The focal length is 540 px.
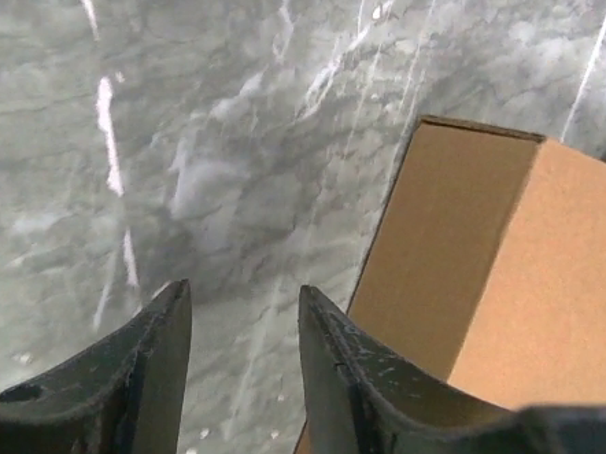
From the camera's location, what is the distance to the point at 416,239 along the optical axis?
16.8 cm

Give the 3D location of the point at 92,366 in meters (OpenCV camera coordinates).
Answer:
(-0.035, 0.023, 0.085)

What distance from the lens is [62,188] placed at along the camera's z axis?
0.442 feet

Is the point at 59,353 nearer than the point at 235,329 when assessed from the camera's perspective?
Yes

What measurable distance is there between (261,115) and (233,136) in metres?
0.01

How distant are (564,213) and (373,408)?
0.10 metres

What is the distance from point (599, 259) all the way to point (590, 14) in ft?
0.33

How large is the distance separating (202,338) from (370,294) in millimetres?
57

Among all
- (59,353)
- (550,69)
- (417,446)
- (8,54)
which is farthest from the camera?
(550,69)

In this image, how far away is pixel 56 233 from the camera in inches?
5.40

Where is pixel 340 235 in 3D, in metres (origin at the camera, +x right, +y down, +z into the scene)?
(0.012, 0.003, 0.181)

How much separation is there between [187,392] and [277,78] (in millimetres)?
102

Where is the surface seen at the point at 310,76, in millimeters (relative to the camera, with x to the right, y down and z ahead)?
(2, -45, 160)

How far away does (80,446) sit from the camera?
0.195ft

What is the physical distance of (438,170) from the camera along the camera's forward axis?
167 millimetres

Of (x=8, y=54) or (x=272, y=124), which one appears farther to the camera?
(x=272, y=124)

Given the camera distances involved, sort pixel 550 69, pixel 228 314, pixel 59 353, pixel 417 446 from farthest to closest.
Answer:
pixel 550 69, pixel 228 314, pixel 59 353, pixel 417 446

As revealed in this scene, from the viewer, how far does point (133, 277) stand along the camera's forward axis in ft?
0.49

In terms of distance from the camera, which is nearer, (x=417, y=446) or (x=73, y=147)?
(x=417, y=446)

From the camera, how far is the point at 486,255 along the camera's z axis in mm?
144

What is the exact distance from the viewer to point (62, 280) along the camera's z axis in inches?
5.56

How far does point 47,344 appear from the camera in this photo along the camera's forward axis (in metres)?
0.14

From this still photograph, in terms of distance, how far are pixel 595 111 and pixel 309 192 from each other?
12.9 cm
